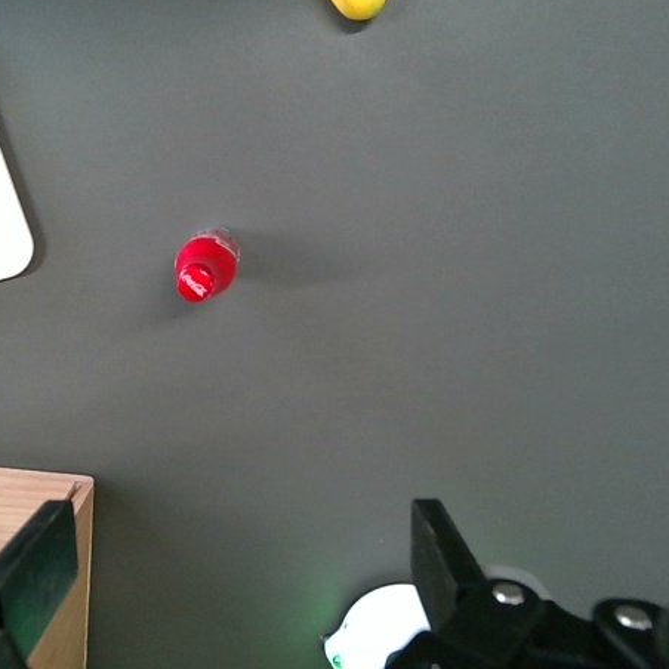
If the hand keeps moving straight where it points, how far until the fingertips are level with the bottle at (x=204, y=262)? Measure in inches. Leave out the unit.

12.2

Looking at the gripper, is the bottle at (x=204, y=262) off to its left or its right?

left

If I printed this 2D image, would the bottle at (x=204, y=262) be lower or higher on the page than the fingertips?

higher

